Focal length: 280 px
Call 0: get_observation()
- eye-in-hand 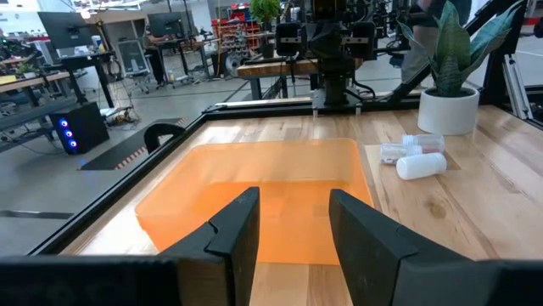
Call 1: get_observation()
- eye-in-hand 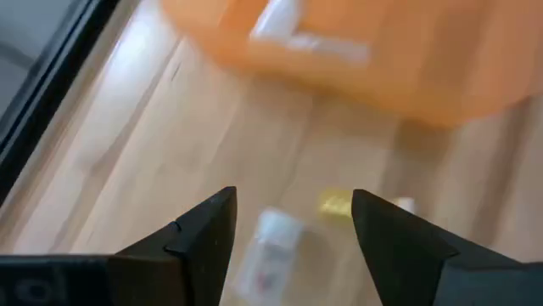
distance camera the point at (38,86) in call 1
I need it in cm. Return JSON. {"value_cm": 29.6}
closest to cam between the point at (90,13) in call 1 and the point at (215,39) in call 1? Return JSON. {"value": "point at (215,39) in call 1"}
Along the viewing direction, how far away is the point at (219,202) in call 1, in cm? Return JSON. {"value_cm": 9.3}
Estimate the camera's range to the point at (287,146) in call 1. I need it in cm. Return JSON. {"value_cm": 24.3}
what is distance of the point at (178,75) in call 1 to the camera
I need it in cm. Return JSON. {"value_cm": 27.9}
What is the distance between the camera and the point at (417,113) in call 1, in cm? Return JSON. {"value_cm": 23.1}
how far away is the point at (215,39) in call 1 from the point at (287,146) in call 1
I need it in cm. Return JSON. {"value_cm": 10.8}
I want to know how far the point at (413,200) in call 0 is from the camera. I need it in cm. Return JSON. {"value_cm": 37.1}
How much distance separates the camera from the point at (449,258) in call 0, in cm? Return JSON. {"value_cm": 5.7}
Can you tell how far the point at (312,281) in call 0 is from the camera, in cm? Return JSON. {"value_cm": 27.6}
